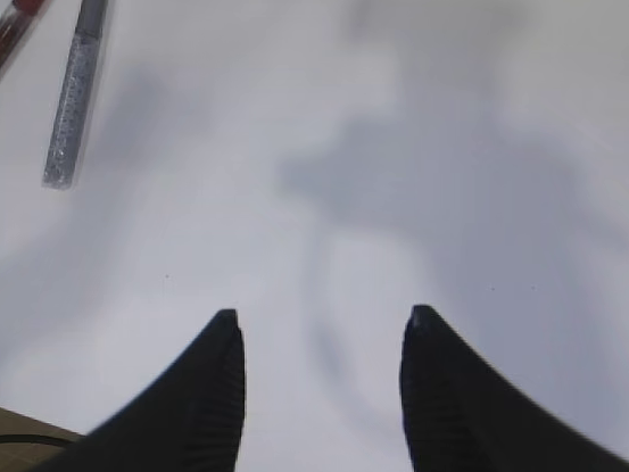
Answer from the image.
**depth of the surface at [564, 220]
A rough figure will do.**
31 centimetres

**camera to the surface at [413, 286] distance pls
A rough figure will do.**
32 centimetres

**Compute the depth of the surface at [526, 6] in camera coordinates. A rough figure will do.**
32 centimetres

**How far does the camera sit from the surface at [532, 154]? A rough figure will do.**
31 centimetres

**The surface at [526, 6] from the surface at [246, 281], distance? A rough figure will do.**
23 centimetres

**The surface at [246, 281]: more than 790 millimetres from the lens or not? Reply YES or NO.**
NO

